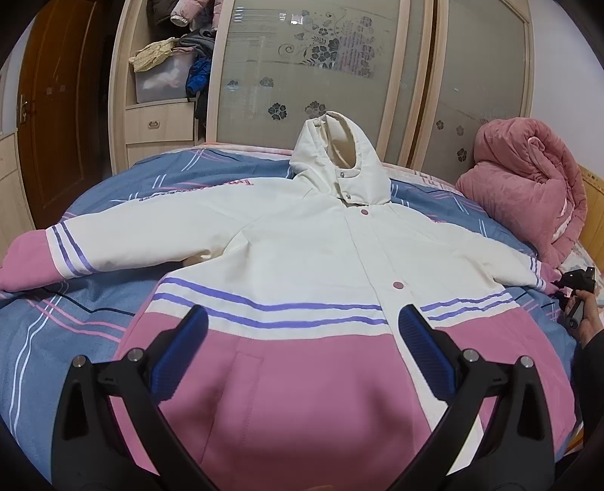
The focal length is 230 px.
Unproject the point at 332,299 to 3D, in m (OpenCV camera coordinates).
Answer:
(0.032, 0.065, 0.248)

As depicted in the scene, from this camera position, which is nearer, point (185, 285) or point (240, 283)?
point (185, 285)

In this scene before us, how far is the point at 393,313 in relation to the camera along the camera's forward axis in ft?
0.80

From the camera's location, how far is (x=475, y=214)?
0.65 metres

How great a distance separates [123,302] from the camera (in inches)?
7.20

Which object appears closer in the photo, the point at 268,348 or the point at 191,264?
the point at 268,348

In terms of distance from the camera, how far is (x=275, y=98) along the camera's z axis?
853mm

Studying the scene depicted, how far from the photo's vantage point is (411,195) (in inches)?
24.61

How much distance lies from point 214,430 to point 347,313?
6.81 inches

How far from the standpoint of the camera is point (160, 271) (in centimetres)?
23.3

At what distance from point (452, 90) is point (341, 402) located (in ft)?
4.32

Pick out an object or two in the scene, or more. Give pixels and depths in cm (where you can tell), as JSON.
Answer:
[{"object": "wardrobe", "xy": [339, 76], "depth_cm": 80.7}, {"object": "blue striped bedsheet", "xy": [76, 321]}, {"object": "rolled pink quilt", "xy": [529, 181]}]

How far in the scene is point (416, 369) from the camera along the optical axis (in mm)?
177

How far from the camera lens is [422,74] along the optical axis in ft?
2.62

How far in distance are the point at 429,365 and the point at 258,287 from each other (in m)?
0.20

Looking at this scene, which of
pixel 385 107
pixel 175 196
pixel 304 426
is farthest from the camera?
pixel 385 107

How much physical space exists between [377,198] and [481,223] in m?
0.42

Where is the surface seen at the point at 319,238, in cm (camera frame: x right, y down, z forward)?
(2.4, -0.2, 34.3)
